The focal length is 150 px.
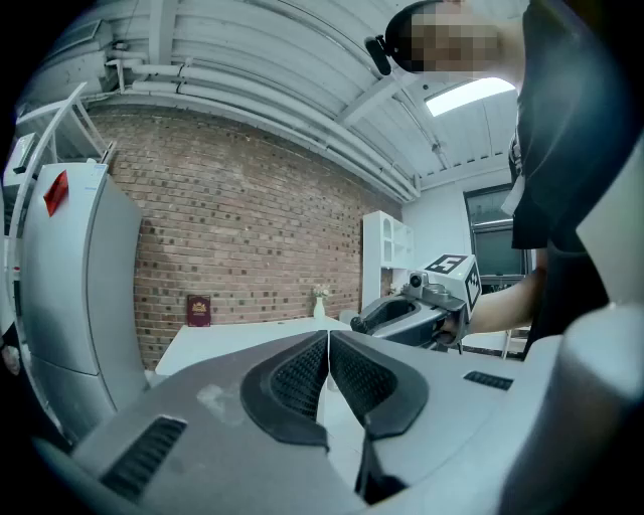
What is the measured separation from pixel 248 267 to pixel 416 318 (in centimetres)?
114.4

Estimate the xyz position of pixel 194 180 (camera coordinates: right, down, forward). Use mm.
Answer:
(-941, -554, 846)

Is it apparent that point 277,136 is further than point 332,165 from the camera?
No

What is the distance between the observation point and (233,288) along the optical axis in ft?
3.29

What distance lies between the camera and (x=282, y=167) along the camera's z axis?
50.26 inches

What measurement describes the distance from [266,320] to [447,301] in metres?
1.23

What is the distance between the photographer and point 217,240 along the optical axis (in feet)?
3.12

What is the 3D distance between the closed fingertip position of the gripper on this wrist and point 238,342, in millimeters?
901

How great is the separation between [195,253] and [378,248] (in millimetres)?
1642

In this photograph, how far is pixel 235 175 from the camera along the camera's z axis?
103.2 centimetres

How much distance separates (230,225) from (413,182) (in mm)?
2795

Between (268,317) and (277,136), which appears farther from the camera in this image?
(277,136)

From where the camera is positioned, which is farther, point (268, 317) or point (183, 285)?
point (268, 317)

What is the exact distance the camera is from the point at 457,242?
72.85 inches

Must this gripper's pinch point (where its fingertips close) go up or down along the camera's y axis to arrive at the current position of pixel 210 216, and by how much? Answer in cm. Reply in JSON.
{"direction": "up", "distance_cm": 33.6}

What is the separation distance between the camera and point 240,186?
1.06 m

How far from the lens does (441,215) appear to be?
2056 millimetres

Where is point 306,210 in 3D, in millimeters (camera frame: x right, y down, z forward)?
(-163, -432, 1404)

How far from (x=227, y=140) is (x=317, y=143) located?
85.1cm

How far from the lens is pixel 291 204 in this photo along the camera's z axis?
1317mm

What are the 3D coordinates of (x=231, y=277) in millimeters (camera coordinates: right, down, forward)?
(-663, 152, 1000)

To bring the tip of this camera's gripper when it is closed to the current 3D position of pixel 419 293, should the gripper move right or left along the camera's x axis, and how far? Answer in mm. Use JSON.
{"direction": "right", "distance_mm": 128}

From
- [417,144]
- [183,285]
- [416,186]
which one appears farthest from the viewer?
[416,186]

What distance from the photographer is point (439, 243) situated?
81.21 inches

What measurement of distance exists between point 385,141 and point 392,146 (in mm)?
150

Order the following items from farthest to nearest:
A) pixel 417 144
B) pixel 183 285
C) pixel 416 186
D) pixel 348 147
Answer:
pixel 416 186, pixel 417 144, pixel 348 147, pixel 183 285

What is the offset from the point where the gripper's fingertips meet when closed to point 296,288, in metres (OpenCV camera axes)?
(-0.246, 0.228, 1.191)
